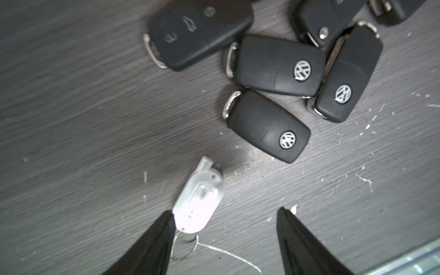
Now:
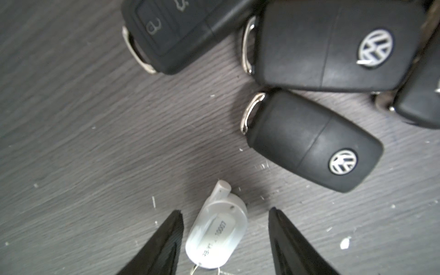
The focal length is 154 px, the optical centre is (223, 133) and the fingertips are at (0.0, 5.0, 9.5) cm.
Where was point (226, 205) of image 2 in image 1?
[209, 174]
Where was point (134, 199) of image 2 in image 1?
[127, 174]
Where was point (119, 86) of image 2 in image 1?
[130, 75]
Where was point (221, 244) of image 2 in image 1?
[202, 209]
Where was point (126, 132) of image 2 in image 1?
[130, 113]
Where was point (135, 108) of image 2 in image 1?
[140, 95]
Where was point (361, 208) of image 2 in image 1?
[303, 181]
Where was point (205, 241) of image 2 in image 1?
[189, 207]
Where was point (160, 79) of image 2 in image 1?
[165, 74]
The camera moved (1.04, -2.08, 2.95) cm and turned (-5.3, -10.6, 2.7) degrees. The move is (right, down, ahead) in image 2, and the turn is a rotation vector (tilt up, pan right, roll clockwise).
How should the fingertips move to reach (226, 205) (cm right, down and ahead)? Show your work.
Same point in image 1: (209, 174)
Lens distortion: small
With the camera's turn undone = (209, 174) rotated by (5.3, 10.6, -2.7) degrees = (239, 159)
Shift in y = 159 - 205 = -46 px
Pixels from centre = 159 - 133 = 26 px
Depth = (focal length * move down - pixels from centre * move ahead) / shift = (154 * (-2.08) - 26 * 2.95) / (-46) = (-320.32 - 76.7) / (-46) = -397.02 / (-46) = 8.6 cm
Right of the camera ≈ 0.2 cm
Down from the camera ≈ 3.8 cm
Offset = (right, down, depth) - fingertips = (0.2, 3.8, 8.6) - (0.0, 5.0, 9.5) = (0.2, -1.2, -0.9) cm
Is that point where the fingertips would close? maybe
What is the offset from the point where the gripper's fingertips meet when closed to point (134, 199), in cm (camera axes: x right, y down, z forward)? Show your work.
Same point in image 1: (127, 174)
Lens distortion: small
With the camera's turn undone = (127, 174) rotated by (5.3, 10.6, -2.7) degrees = (166, 160)
Shift in y = 160 - 199 = -39 px
Pixels from centre = 160 - 133 = 27 px
Depth = (focal length * move down - pixels from centre * move ahead) / shift = (154 * (-2.08) - 27 * 2.95) / (-39) = (-320.32 - 79.65) / (-39) = -399.97 / (-39) = 10.3 cm
Right of the camera ≈ -6.0 cm
Down from the camera ≈ 4.2 cm
Offset = (right, down, depth) - fingertips = (-6.0, 4.2, 10.3) - (0.0, 5.0, 9.5) = (-6.0, -0.8, 0.8) cm
Is that point where the fingertips would close? no
